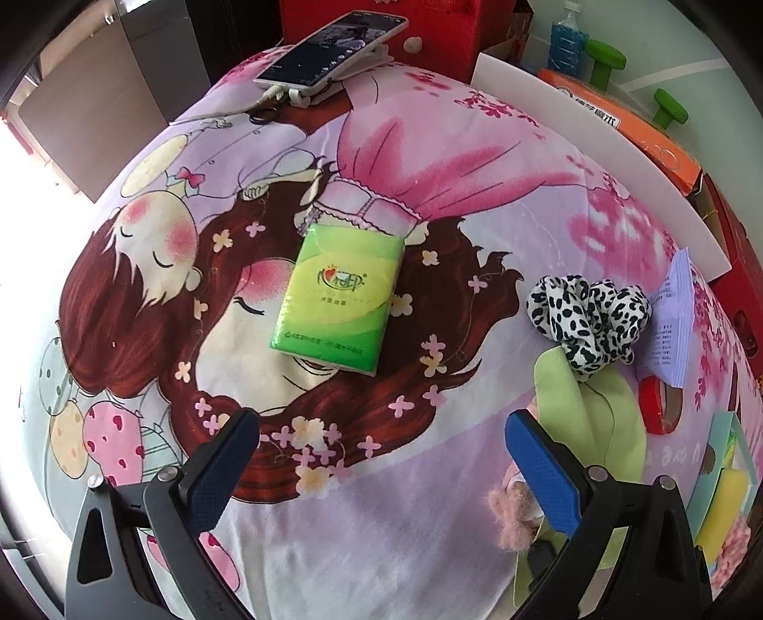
How far is the green tissue pack at pixel (332, 317) away from the leopard-print scrunchie at pixel (597, 321)? Measure in cm.
Answer: Somewhere around 13.5 cm.
need width of the green tissue pack at pixel (332, 317)
Measure in cm.
Answer: roughly 4.6 cm
